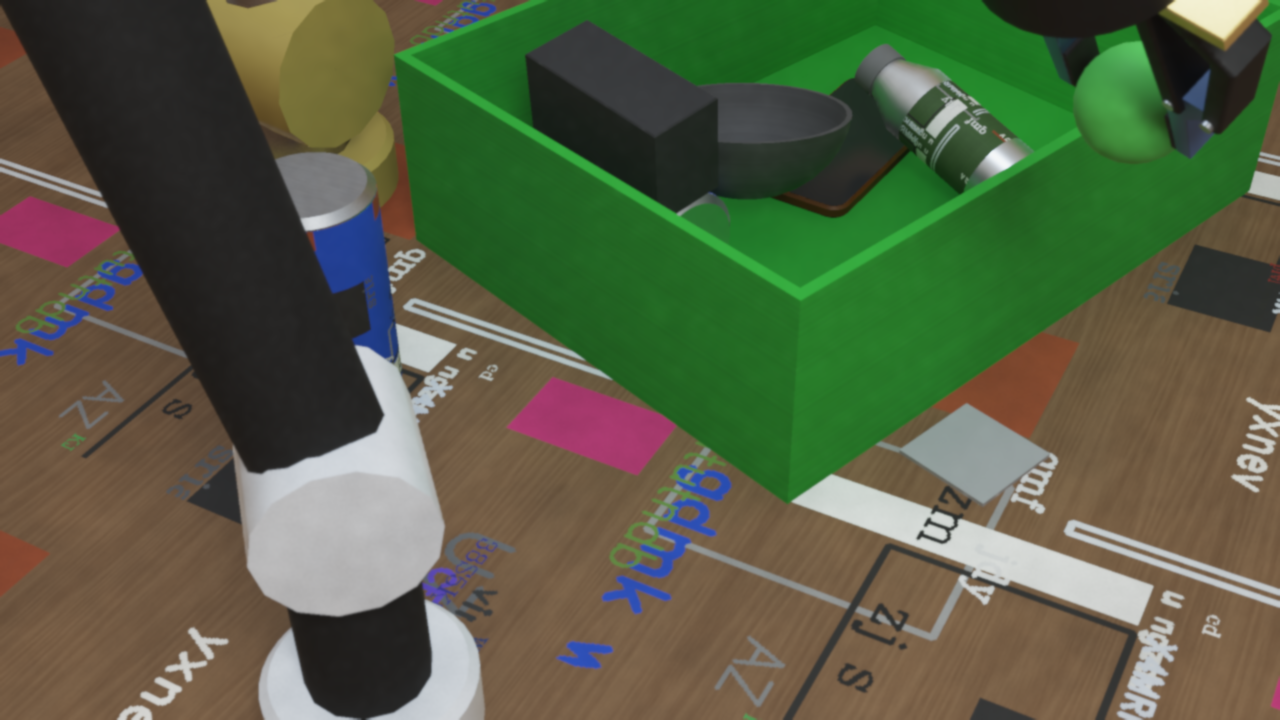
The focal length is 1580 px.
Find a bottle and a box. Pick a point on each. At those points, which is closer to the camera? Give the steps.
Bottle: pixel (938, 120), depth ≈ 91.1 cm
Box: pixel (625, 114), depth ≈ 78.2 cm
Depths: 78.2 < 91.1
Closer: box
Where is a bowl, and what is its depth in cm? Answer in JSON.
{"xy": [774, 122], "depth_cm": 92.4}
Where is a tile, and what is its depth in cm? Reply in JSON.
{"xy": [974, 454], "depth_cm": 76.8}
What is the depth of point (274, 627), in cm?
68.9
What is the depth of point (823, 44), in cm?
108.7
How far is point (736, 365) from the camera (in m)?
0.727
